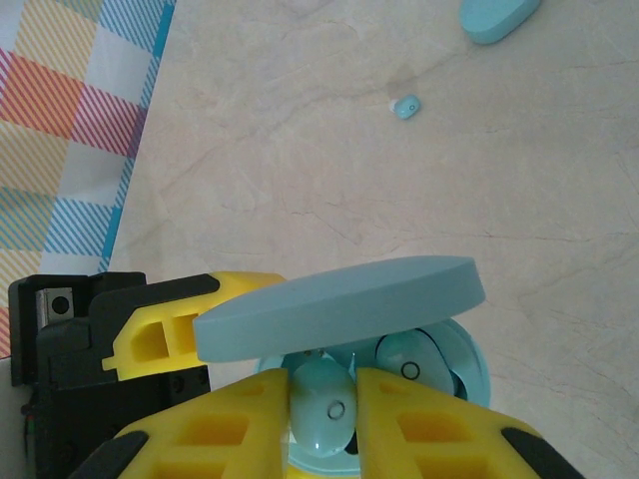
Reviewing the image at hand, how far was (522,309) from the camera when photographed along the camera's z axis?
0.889 feet

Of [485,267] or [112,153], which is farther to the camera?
[112,153]

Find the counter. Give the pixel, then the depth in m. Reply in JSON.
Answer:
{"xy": [301, 180], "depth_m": 0.403}

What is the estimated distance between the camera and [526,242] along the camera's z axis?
0.275m

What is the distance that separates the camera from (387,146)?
0.349 m

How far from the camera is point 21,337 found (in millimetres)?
122

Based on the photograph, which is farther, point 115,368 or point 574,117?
point 574,117

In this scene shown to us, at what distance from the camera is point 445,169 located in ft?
1.034

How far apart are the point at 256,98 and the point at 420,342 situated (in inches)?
16.74

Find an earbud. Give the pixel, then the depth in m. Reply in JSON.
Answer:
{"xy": [321, 411], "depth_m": 0.085}

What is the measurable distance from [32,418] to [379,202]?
0.284 metres

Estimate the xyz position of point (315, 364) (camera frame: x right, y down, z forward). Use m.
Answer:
(0.000, 0.029, 0.091)

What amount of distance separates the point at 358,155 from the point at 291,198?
86 millimetres

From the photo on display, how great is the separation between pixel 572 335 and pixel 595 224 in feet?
0.243

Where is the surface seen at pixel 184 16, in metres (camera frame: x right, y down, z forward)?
(-0.192, -0.331, 0.573)

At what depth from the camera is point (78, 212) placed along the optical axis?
0.615m

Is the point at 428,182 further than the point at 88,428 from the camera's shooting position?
Yes

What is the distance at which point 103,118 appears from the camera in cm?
60.9

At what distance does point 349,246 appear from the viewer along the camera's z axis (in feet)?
1.182
